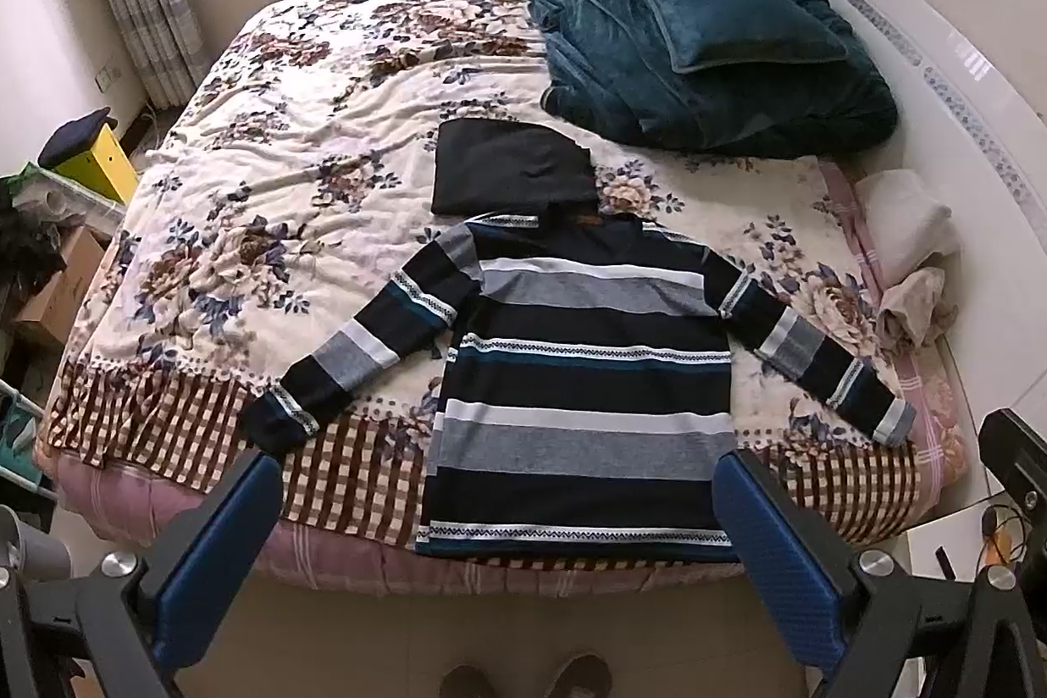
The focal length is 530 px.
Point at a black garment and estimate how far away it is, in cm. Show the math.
Location: (494, 165)
Edge pixels: (435, 167), (592, 167)
Span in pixels = 592 − 435 = 157 px
Actual span ≈ 31.3 cm
Depth = focal length × actual span / span in pixels = 530 × 31.3 / 157 = 105.7 cm
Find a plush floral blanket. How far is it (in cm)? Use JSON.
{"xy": [282, 199], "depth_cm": 101.8}
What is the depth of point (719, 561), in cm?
64.5
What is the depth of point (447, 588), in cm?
67.5
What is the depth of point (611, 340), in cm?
79.7
